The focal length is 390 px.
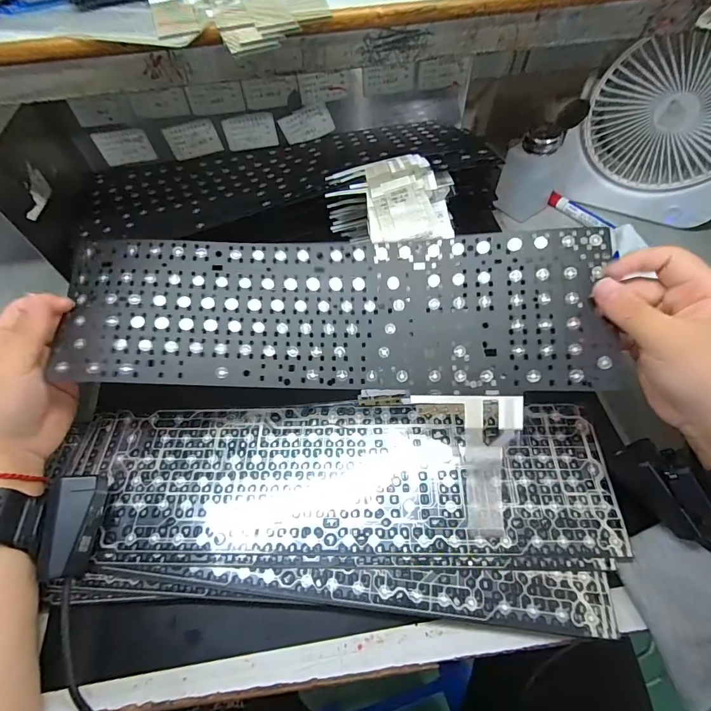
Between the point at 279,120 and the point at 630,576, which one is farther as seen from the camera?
the point at 279,120

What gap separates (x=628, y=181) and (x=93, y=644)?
72.4cm

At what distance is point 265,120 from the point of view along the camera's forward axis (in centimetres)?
47.3

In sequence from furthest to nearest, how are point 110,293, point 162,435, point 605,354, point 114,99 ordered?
point 114,99 > point 162,435 > point 110,293 > point 605,354

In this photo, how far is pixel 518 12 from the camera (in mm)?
277

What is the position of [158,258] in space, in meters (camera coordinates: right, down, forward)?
(-0.165, -0.081, 0.330)

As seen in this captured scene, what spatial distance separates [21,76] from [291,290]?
23.4cm

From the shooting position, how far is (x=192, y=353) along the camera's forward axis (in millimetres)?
313

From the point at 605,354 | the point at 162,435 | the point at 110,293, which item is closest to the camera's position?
the point at 605,354

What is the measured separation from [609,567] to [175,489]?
339mm

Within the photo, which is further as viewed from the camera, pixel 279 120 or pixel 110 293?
pixel 279 120

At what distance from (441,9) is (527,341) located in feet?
0.774

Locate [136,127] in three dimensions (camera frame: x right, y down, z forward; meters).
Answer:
(-0.258, -0.267, 0.463)

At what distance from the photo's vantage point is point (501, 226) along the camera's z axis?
0.514 m

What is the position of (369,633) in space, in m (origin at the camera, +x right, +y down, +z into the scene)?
(0.010, 0.199, 0.282)

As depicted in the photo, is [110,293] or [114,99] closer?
[110,293]

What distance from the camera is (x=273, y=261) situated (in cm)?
33.3

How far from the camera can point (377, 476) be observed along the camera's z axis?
0.325 metres

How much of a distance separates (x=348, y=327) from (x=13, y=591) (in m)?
0.293

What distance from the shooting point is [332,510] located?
31.3 cm

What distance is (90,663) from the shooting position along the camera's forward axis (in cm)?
31.3

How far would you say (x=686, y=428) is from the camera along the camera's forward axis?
0.276 metres

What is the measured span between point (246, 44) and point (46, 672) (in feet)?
1.437
